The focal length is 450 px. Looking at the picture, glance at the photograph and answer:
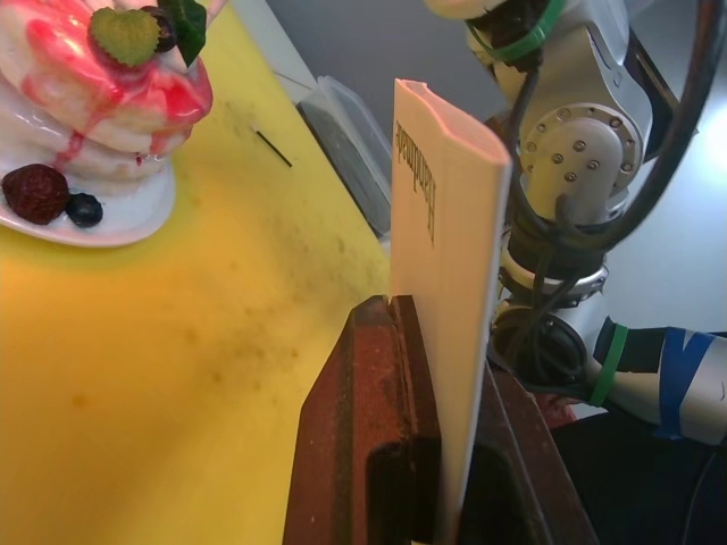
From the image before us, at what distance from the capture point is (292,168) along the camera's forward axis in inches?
14.76

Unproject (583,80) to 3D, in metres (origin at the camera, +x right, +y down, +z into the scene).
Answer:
(0.103, -0.086, 0.206)

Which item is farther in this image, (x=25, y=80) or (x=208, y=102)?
(x=208, y=102)

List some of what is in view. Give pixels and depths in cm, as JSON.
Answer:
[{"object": "short dark match", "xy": [274, 149], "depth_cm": 35.9}]

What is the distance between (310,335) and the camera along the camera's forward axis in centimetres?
27.1

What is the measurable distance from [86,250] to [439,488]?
0.163 metres

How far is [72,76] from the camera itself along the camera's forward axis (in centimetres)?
13.2

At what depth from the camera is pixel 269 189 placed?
0.322m

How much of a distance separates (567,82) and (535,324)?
0.132 metres

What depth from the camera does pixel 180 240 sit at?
0.702 feet

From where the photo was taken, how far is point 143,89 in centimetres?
14.5

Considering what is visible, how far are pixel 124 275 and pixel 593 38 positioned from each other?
0.225 metres

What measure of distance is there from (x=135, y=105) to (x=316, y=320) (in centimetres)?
17.0

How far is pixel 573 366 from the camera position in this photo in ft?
0.883

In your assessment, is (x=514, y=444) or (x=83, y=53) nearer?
(x=514, y=444)

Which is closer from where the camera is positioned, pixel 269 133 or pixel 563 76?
pixel 563 76

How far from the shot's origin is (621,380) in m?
0.273

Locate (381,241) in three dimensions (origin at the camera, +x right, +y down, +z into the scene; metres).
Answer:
(0.022, -0.029, 0.494)
